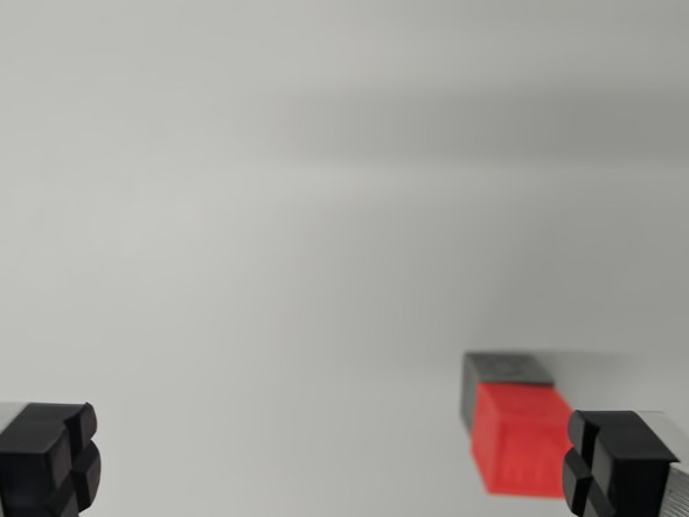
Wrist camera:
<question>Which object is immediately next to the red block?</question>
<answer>A dark grey block is immediately next to the red block.</answer>
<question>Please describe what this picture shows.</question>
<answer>The picture shows a red block and a dark grey block close together on a plain pale grey surface, with two black gripper fingers visible at the lower edges.</answer>
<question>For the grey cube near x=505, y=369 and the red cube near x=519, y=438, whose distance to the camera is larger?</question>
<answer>grey cube</answer>
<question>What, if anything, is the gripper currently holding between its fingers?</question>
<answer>Nothing</answer>
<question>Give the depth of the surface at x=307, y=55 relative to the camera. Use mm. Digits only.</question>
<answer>432</answer>
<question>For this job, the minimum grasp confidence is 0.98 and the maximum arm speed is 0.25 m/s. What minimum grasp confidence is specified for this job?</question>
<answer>The specified minimum grasp confidence is 0.98.</answer>
